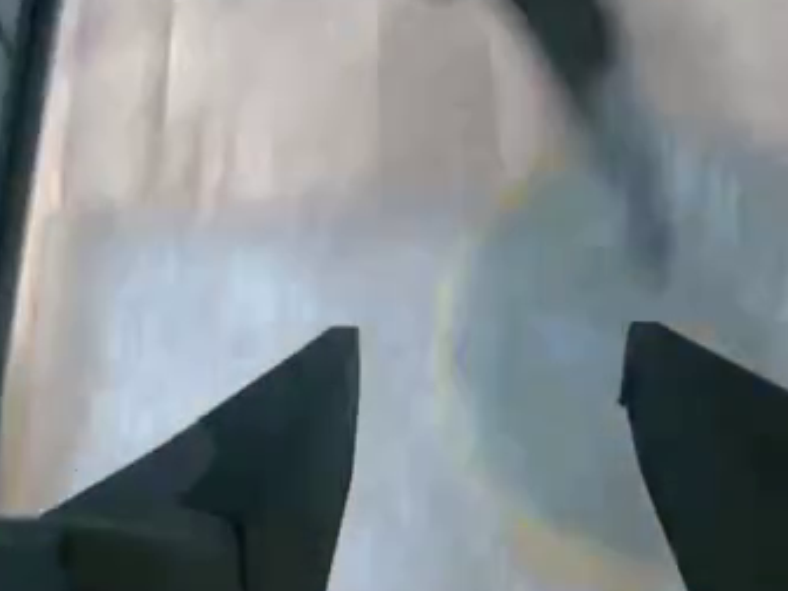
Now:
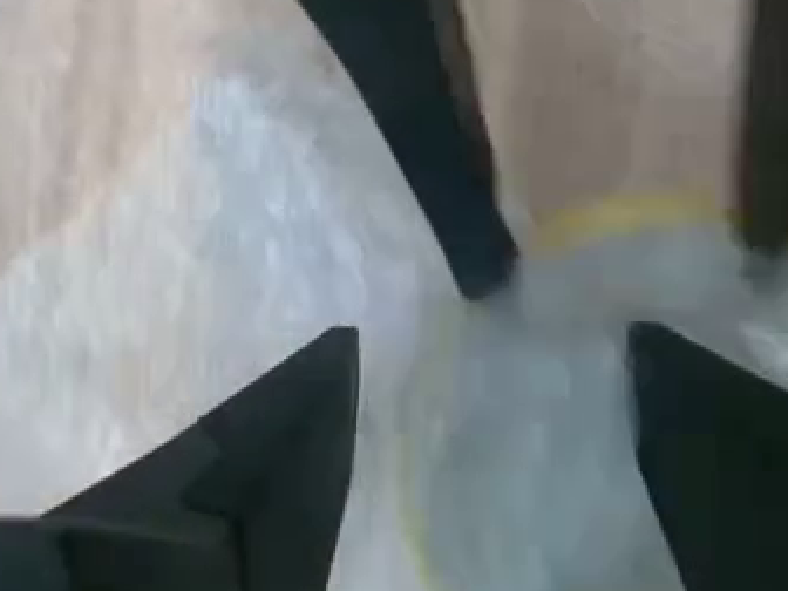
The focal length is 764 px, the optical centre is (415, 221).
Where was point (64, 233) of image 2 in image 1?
hidden
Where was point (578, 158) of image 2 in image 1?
hidden
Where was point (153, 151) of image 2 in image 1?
hidden
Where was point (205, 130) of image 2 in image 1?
hidden
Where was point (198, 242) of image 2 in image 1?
hidden
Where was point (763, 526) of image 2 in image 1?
on the gripper
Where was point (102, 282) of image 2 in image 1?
hidden
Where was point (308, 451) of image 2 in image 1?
on the gripper
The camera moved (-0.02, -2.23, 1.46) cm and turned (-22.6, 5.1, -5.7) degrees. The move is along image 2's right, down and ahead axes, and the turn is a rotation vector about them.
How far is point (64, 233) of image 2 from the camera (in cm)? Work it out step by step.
Match in image 1: hidden, so can't triangulate
Depth by eye ~ 24.3 cm
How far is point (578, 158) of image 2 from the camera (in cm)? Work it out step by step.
Match in image 1: hidden, so can't triangulate
Depth by eye ~ 23.7 cm
